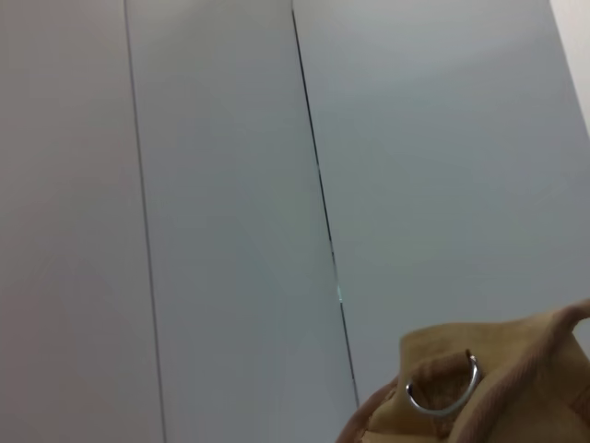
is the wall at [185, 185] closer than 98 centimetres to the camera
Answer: yes
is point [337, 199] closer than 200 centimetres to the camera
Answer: yes
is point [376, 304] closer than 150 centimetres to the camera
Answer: yes
